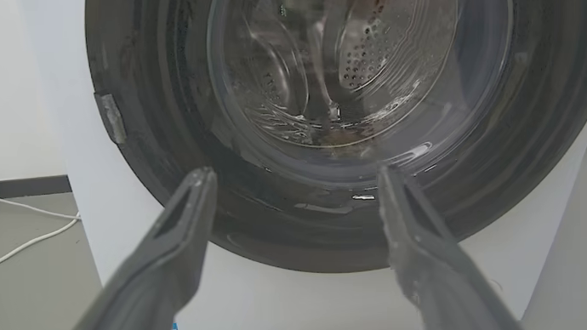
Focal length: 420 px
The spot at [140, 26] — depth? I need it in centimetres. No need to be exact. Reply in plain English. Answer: Looking through the camera, the spot at [140, 26] is about 35 centimetres away.
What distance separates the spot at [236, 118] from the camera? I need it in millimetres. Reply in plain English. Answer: In this image, the depth of the spot at [236, 118] is roughly 451 millimetres.
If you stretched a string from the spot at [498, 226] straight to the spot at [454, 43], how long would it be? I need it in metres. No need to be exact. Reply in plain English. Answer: The spot at [454, 43] lies at a distance from the spot at [498, 226] of about 0.27 metres.
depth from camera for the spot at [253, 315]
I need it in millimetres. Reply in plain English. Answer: The spot at [253, 315] appears at a camera distance of 586 millimetres.
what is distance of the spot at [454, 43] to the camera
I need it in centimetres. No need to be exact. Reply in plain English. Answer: Measured from the camera, the spot at [454, 43] is 45 centimetres away.
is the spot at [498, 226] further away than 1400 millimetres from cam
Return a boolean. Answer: false
